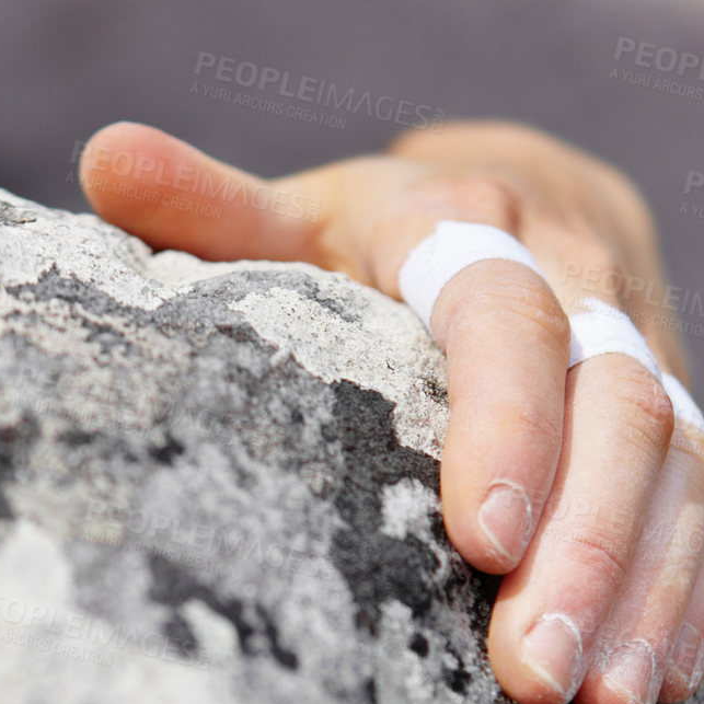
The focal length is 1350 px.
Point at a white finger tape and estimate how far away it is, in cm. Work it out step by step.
Location: (453, 260)
Edges: (400, 285), (516, 237)
Span in the image = sqrt((516 - 400)^2 + (285 - 237)^2) = 126 px
True span: about 1.9 cm
Distance from the camera = focal length * true span / span in the image = 1350 * 1.9 / 126 = 20.4 cm
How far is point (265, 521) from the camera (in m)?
0.15
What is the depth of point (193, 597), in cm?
14.4
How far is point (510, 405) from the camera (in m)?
0.17
